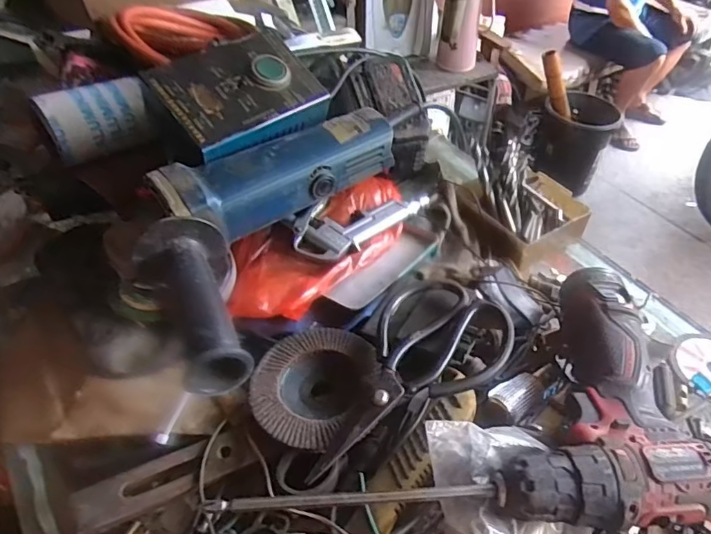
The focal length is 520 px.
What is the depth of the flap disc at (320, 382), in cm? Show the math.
Edge pixels: (342, 329), (275, 440)
True size ≈ 9.4 cm
Apparent size = √((342 - 275)² + (440 - 329)²) = 130 px
Depth = focal length × true size / apparent size = 520 × 9.4 / 130 = 37.6 cm
